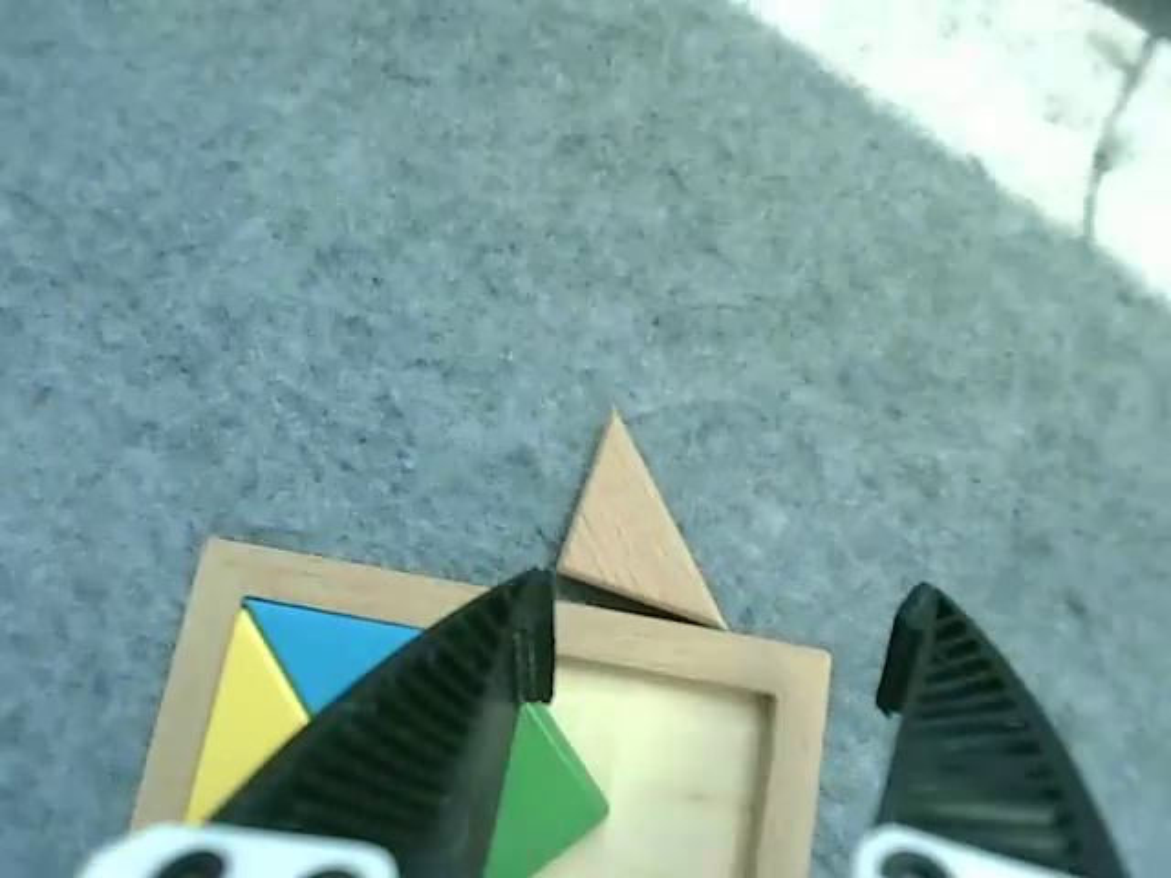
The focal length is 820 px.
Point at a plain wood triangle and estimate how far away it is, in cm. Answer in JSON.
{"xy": [624, 547], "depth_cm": 15.8}
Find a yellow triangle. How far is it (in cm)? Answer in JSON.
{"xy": [258, 712], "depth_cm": 15.4}
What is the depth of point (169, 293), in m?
0.178
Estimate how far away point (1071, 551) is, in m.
0.166
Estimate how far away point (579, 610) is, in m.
0.158
